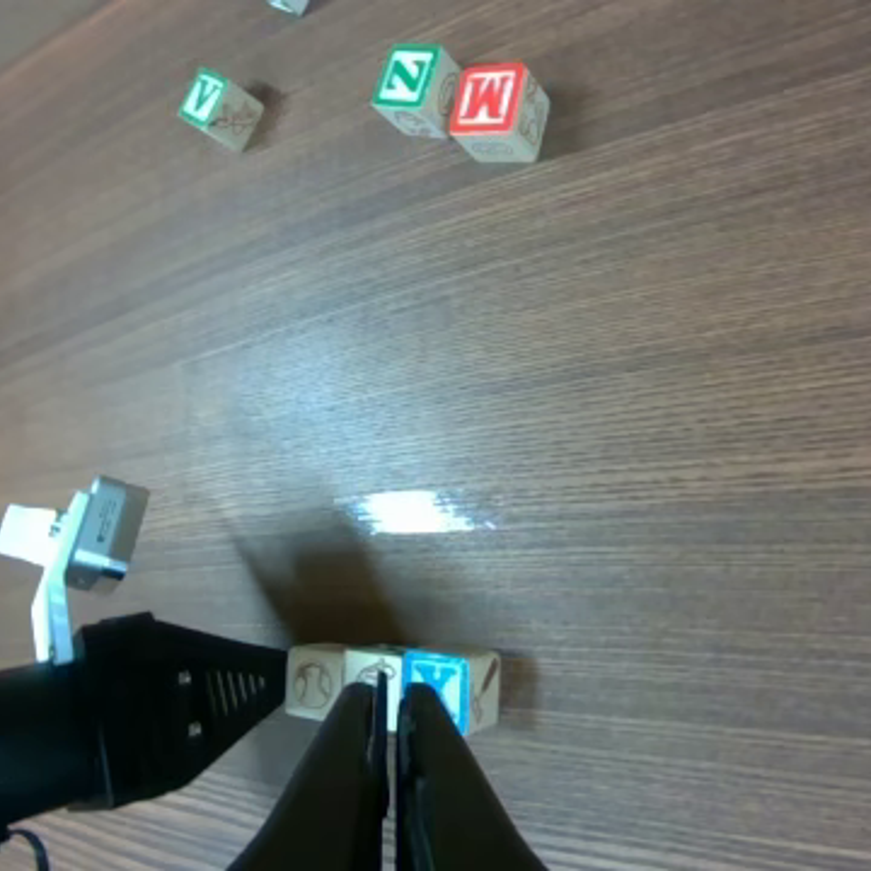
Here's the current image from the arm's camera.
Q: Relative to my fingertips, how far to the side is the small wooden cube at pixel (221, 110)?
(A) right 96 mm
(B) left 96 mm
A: B
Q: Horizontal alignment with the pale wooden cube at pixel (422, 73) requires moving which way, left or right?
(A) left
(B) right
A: B
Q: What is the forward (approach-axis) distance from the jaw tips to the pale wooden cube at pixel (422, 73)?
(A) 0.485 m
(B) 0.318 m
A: B
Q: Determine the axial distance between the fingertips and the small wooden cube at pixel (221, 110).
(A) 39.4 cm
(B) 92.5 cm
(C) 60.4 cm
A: A
